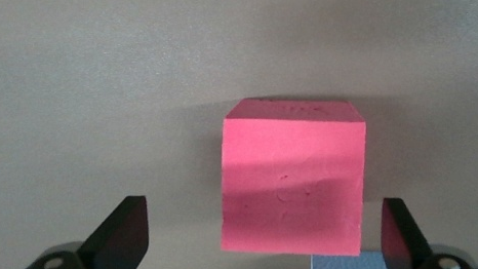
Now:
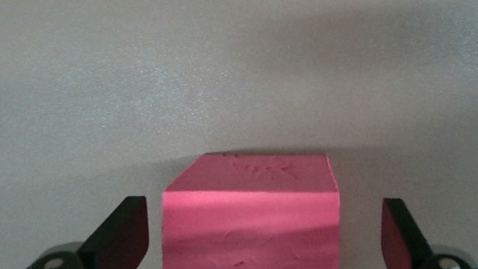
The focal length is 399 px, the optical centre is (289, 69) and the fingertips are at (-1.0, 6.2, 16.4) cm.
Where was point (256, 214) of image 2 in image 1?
[297, 138]
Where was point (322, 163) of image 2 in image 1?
[346, 106]
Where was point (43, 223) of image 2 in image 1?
[105, 154]
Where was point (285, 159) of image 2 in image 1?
[314, 103]
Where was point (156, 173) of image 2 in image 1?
[202, 113]
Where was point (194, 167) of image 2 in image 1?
[240, 106]
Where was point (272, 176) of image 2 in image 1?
[307, 112]
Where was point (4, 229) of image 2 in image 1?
[72, 158]
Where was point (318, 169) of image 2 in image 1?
[344, 110]
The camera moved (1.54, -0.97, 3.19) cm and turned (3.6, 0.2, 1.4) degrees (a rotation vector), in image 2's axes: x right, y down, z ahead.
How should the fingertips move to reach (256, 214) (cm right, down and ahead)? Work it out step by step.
Same point in image 1: (297, 138)
Lens distortion: small
Without the rotation = (297, 138) rotated by (-3.6, -0.2, -1.4) degrees = (298, 164)
Disparity in y = 164 - 214 = -50 px
Pixels from centre = 164 - 69 = 95 px
Depth = (focal length * move down - pixels from centre * move ahead) / disparity = (399 * (-0.97) - 95 * 3.19) / (-50) = (-387.03 - 303.05) / (-50) = -690.08 / (-50) = 13.8 cm
Right of the camera = (x - centre x) * depth / focal length = (256 - 289) * 13.8 / 399 = -1.1 cm
Down from the camera = (y - centre y) * depth / focal length = (214 - 69) * 13.8 / 399 = 5.0 cm
From the fingertips = (right, down, depth) - fingertips = (-1.1, 5.0, 13.8) - (-1.0, 6.2, 16.4) = (-0.1, -1.2, -2.6) cm
Would closing now pinch that exact spot? maybe
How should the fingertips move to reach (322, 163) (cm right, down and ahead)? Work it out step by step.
Same point in image 1: (346, 106)
Lens distortion: small
Without the rotation = (346, 106) rotated by (-3.6, -0.2, -1.4) degrees = (346, 130)
Disparity in y = 130 - 163 = -33 px
Pixels from centre = 130 - 69 = 61 px
Depth = (focal length * move down - pixels from centre * move ahead) / disparity = (399 * (-0.97) - 61 * 3.19) / (-33) = (-387.03 - 194.59) / (-33) = -581.62 / (-33) = 17.6 cm
Right of the camera = (x - centre x) * depth / focal length = (322 - 289) * 17.6 / 399 = 1.5 cm
Down from the camera = (y - centre y) * depth / focal length = (163 - 69) * 17.6 / 399 = 4.1 cm
From the fingertips = (right, down, depth) - fingertips = (1.5, 4.1, 17.6) - (-1.0, 6.2, 16.4) = (2.5, -2.1, 1.2) cm
Would closing now pinch that exact spot? no
